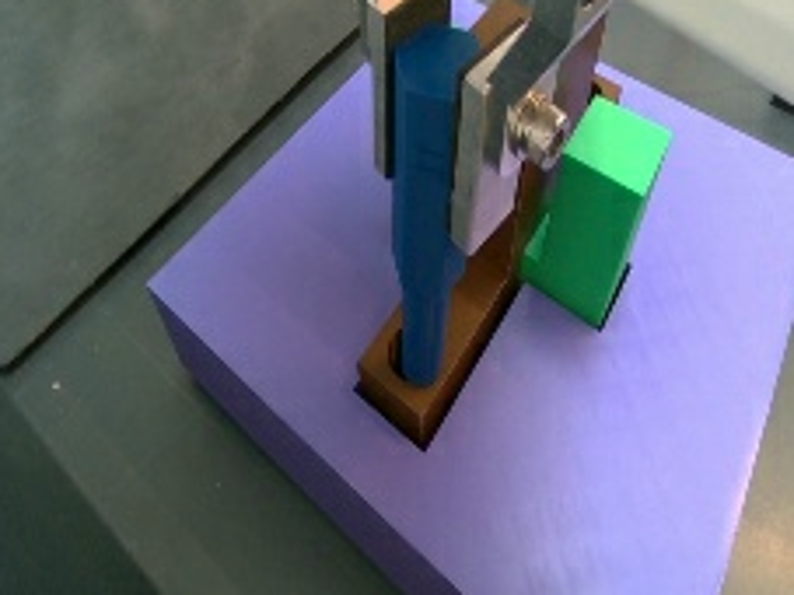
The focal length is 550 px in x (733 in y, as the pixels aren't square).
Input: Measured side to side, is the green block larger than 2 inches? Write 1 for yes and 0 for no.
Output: 0
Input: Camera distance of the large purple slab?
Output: 7.3 inches
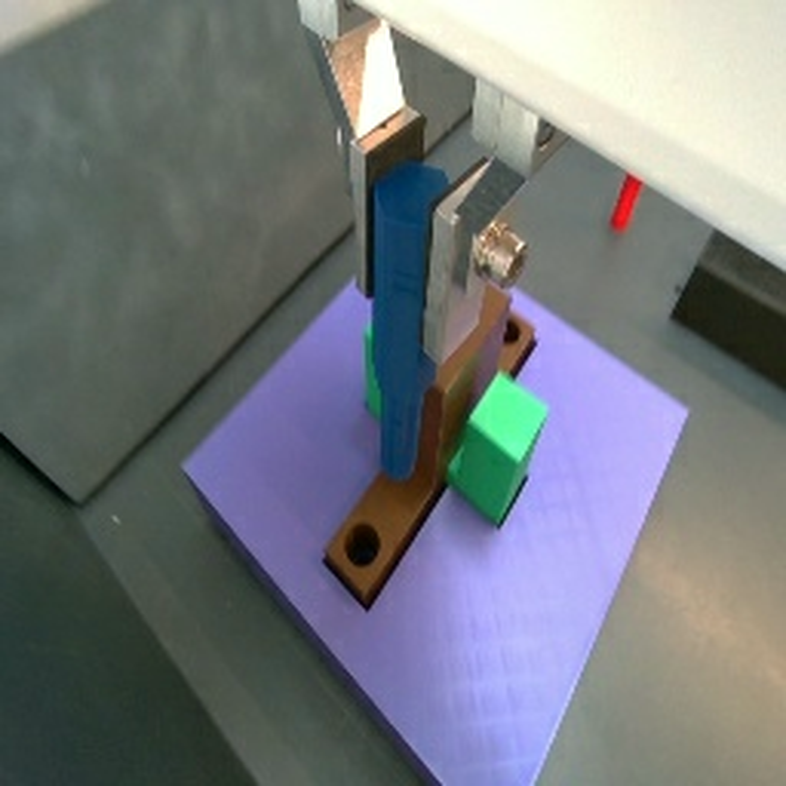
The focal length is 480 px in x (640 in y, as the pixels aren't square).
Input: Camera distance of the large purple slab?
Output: 9.6 inches
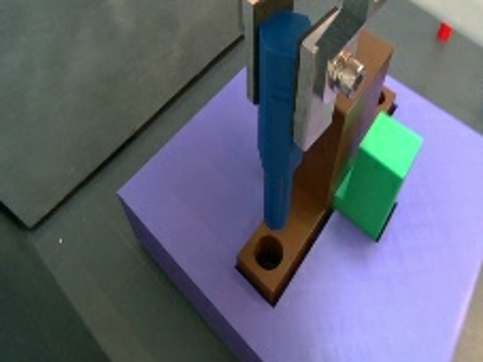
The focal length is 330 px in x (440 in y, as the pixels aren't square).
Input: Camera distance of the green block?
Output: 8.7 inches
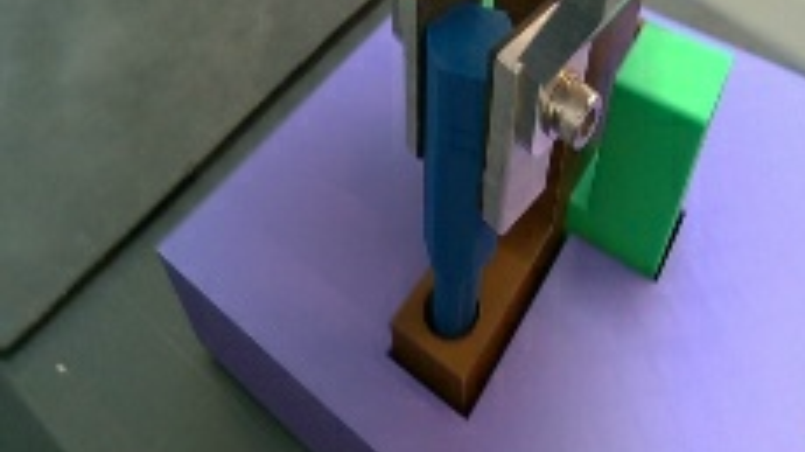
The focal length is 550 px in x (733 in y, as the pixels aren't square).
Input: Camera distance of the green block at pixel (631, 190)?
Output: 7.4 inches
